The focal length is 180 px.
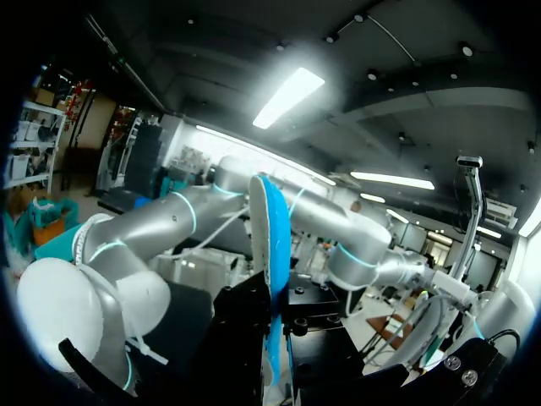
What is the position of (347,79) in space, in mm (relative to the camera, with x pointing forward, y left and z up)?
(2051, -1047, 2003)

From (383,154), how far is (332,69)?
8.985ft

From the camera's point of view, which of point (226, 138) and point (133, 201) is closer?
point (133, 201)

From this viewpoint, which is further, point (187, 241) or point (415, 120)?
point (415, 120)

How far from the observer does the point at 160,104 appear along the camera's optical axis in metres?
3.843

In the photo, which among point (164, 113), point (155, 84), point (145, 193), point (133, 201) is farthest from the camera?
point (164, 113)

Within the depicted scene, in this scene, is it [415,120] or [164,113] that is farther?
[164,113]

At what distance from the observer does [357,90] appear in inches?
87.59

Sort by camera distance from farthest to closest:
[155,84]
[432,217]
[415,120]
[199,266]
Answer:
[432,217] → [155,84] → [415,120] → [199,266]

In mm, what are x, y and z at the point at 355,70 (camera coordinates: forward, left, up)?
(1787, -1090, 1977)

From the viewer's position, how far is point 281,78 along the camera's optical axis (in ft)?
7.904

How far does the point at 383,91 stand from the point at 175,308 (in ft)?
9.933

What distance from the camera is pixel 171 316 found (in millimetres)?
475

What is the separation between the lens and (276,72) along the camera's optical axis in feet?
7.576

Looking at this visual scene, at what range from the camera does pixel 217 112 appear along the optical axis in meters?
5.153

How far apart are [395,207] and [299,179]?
4.229 meters

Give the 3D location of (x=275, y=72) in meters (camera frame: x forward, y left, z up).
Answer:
(2.307, 0.043, 2.264)

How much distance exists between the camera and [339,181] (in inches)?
268.15

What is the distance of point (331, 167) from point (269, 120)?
4.237 meters

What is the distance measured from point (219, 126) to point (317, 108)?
3.527 meters

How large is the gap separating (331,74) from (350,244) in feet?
9.236

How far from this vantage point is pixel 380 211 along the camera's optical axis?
6676 mm

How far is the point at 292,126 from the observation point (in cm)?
472.8
